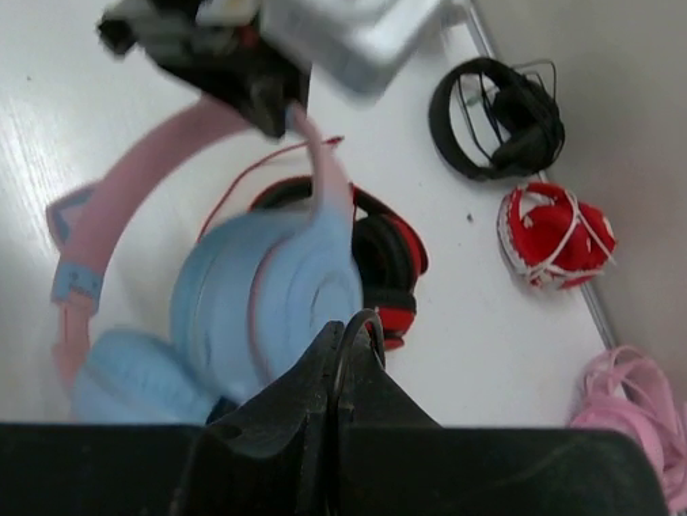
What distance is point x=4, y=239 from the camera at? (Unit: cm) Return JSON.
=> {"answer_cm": 41.9}
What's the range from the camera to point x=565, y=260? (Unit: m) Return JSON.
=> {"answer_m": 0.632}
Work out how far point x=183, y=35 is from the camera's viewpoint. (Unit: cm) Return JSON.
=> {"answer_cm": 18.5}
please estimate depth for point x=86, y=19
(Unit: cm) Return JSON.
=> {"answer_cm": 49.7}
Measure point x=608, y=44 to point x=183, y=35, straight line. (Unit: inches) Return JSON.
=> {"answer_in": 24.7}
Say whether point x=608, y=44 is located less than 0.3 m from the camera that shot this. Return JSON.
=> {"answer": false}
